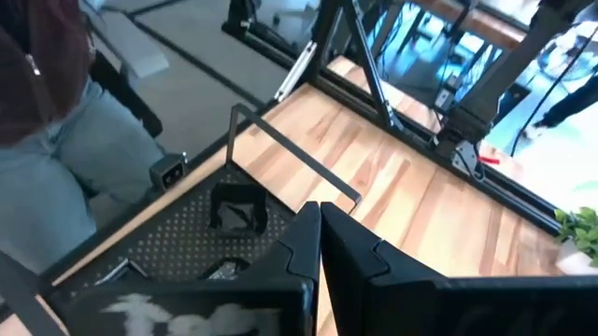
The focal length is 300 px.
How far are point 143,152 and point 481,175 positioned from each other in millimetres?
857

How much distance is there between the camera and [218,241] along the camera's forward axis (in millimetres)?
472

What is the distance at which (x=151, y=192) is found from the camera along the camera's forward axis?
19.40 inches

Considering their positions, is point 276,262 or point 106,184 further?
point 106,184

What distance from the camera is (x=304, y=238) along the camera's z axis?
0.08 metres

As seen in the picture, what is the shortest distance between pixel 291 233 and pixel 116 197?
0.93 m

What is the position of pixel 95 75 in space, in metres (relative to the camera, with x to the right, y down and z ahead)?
(-0.625, -0.286, 0.929)

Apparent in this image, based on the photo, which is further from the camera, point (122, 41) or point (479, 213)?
point (122, 41)

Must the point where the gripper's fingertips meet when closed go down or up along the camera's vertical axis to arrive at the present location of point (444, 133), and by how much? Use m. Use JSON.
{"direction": "up", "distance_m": 0.093}

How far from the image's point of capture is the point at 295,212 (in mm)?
534

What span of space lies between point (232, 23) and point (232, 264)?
65.5 centimetres

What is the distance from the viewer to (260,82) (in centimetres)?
207.8

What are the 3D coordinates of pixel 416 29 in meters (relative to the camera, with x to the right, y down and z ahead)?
(1.073, -1.254, 2.735)

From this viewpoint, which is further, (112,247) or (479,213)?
(479,213)

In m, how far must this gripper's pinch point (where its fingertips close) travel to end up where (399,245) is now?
0.49

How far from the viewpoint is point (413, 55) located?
2655 millimetres

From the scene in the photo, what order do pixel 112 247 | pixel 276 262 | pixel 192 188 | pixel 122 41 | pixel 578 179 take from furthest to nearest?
pixel 578 179 > pixel 122 41 > pixel 192 188 > pixel 112 247 > pixel 276 262

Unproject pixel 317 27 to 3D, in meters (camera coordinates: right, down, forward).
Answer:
(0.043, -0.311, 0.672)

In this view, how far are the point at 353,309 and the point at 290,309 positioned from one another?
0.146 ft

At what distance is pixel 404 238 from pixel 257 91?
1648 mm

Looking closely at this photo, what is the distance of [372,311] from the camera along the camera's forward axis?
0.06 meters

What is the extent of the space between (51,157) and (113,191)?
0.16 meters

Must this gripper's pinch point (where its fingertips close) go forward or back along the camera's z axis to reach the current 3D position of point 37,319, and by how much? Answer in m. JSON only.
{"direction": "forward", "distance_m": 0.235}

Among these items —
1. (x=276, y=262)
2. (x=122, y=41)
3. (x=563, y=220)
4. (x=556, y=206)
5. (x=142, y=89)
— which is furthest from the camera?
(x=142, y=89)

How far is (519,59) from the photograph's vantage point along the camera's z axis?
552mm

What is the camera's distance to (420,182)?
2.153 ft

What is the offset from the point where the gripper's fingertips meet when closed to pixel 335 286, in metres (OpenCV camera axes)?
(0.000, 0.015, -0.023)
